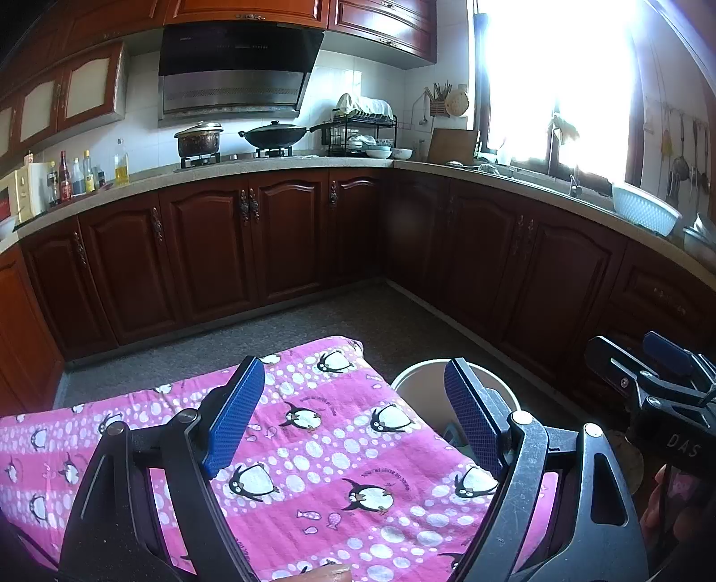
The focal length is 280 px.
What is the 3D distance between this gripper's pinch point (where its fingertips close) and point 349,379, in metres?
0.28

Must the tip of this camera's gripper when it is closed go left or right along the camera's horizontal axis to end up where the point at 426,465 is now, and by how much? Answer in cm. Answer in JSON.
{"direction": "right", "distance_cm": 8.4}

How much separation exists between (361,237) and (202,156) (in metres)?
0.98

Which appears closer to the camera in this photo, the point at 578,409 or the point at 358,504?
the point at 358,504

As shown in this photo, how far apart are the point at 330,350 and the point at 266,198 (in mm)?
931

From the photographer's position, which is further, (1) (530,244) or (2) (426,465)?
(1) (530,244)

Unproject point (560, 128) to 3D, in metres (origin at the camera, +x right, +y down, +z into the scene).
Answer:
(0.960, -0.769, 0.840)

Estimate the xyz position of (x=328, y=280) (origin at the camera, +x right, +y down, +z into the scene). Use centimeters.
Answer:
(-14.6, -7.4, 155.0)

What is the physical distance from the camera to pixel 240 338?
1273 millimetres

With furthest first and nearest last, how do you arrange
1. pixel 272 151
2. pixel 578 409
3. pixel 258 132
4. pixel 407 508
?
pixel 272 151
pixel 258 132
pixel 578 409
pixel 407 508

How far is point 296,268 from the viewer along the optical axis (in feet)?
4.60

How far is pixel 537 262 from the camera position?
0.89 metres

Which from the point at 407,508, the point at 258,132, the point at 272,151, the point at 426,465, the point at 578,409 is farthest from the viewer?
the point at 272,151

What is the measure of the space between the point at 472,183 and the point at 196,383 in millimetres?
1185

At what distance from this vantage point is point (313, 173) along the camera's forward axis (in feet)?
3.97

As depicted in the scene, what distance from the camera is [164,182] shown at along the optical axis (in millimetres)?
846

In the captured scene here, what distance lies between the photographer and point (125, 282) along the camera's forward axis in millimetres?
903

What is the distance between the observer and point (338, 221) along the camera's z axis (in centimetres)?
141.0

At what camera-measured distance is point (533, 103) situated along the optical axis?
110.5 centimetres

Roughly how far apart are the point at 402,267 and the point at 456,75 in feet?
4.71

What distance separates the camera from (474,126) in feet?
4.89

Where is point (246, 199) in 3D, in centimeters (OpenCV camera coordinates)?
(-47.0, -41.0, 109.6)

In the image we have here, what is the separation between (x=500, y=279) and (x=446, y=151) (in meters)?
1.09

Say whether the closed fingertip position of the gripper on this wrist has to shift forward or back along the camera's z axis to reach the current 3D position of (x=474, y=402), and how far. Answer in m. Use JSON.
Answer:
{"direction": "back", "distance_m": 0.047}

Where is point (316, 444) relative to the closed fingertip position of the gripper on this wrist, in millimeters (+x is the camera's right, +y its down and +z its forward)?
(-46, 150, 168)

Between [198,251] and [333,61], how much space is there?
5.123 feet

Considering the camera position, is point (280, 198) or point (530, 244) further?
point (280, 198)
